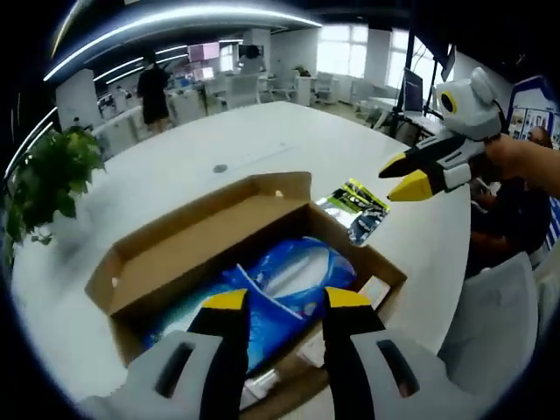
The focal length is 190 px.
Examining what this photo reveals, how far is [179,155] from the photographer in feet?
1.700

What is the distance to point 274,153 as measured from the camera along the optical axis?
0.508 meters

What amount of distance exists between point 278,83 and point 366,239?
3490 mm

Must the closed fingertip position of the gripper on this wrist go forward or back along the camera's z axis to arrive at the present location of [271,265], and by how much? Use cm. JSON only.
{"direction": "forward", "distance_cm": 7.9}

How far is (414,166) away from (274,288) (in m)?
0.226

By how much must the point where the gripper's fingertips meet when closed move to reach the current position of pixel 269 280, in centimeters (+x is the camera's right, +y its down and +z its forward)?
(-1.6, 2.9, 6.8)

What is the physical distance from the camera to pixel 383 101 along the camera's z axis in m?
1.799

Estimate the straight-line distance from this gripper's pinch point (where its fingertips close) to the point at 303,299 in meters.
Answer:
0.068

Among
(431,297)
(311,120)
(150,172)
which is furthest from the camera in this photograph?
(311,120)

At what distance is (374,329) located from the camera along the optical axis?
0.227 feet

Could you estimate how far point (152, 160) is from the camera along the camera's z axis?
0.505 m

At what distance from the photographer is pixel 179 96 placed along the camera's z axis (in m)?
2.048

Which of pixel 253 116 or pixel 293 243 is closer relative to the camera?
pixel 293 243

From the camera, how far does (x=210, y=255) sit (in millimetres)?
173

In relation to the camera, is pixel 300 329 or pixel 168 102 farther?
pixel 168 102

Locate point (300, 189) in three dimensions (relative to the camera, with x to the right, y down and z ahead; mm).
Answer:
(19, -26, 253)

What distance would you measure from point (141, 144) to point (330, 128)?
2.850 ft

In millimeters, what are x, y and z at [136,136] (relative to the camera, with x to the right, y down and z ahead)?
(-2392, -1149, 2034)

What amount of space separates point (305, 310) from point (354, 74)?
536.0 cm

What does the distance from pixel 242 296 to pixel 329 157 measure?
1.573ft

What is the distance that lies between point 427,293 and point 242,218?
12.64 inches

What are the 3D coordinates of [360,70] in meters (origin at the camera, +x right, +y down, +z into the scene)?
(1.908, -3.590, 3.537)

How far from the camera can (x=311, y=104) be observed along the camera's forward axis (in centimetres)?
401.4

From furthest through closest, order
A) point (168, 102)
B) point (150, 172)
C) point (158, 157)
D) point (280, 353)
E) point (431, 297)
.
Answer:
point (168, 102)
point (158, 157)
point (150, 172)
point (431, 297)
point (280, 353)

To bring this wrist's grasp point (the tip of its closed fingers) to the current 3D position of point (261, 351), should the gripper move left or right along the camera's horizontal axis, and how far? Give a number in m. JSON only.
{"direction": "left", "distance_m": 0.023}

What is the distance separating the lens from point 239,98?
218.1cm

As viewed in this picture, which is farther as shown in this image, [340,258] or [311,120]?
[311,120]
